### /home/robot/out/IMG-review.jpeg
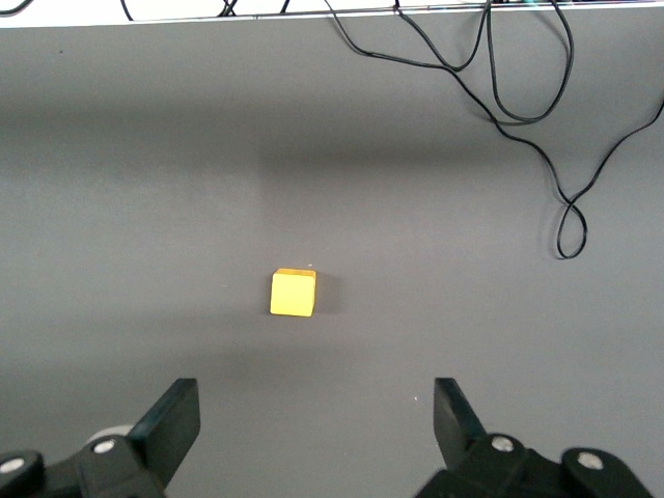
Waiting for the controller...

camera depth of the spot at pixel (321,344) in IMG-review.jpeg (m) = 0.546
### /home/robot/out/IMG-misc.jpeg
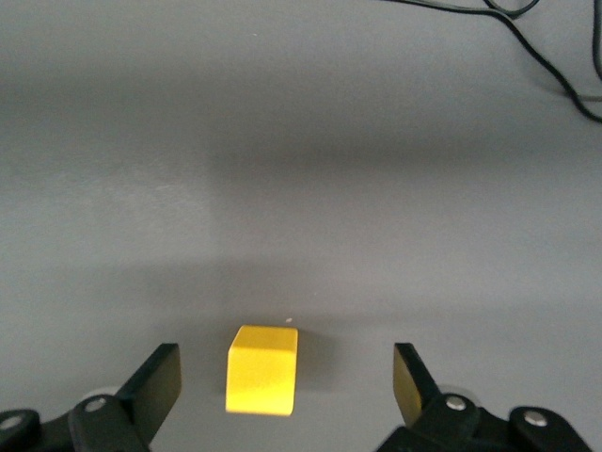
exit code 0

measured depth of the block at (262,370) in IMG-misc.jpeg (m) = 0.267
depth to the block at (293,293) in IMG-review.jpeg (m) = 0.489
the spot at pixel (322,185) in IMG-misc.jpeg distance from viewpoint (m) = 0.311
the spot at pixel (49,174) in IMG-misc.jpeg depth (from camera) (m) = 0.313
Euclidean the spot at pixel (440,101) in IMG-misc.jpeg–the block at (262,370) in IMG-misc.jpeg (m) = 0.260
